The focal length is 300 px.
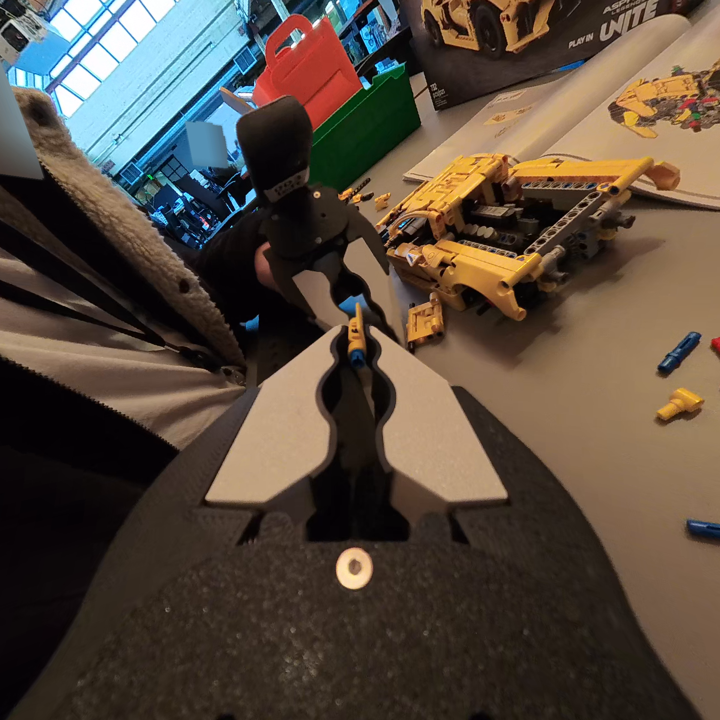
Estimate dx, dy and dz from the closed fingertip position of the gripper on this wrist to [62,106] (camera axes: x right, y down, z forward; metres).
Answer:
(-4.463, -3.790, 4.379)

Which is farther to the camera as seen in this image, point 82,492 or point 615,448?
point 82,492

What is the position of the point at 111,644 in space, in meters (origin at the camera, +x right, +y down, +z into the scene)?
(-0.034, 0.039, 0.042)

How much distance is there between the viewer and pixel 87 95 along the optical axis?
4.56 metres

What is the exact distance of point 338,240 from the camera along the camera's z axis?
0.25 meters

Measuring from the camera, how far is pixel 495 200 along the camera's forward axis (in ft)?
0.81

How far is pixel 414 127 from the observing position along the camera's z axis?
2.055 feet

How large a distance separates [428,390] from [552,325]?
0.15 m

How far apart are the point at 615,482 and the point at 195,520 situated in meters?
0.16

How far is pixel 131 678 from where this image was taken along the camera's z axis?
3.9 centimetres

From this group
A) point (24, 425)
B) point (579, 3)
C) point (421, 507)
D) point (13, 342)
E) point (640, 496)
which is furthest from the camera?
point (579, 3)

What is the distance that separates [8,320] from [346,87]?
120.0cm

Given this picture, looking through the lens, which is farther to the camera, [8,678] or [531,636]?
[8,678]

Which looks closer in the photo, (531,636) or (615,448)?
(531,636)

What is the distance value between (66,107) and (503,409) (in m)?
7.36

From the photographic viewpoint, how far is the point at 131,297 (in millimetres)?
328

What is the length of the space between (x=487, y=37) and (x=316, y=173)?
13.52 inches

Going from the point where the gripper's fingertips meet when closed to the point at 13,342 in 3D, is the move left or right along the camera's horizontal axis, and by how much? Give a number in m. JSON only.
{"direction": "left", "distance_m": 0.229}

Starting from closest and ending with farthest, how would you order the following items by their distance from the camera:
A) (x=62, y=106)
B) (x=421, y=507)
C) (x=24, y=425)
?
1. (x=421, y=507)
2. (x=24, y=425)
3. (x=62, y=106)

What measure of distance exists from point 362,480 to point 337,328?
4.05 inches

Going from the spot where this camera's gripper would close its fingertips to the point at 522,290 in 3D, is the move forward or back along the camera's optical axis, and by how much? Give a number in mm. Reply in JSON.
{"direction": "forward", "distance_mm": 46}

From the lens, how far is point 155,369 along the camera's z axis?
27.9 cm

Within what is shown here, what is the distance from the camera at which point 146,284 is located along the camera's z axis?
1.093ft

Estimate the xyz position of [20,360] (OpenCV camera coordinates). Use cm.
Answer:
(-21.1, 0.1, 18.8)

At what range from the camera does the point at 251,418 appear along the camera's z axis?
8.4 cm

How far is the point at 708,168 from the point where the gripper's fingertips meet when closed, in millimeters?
252

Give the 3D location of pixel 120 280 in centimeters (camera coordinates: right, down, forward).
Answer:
(-25.0, -8.3, 31.4)
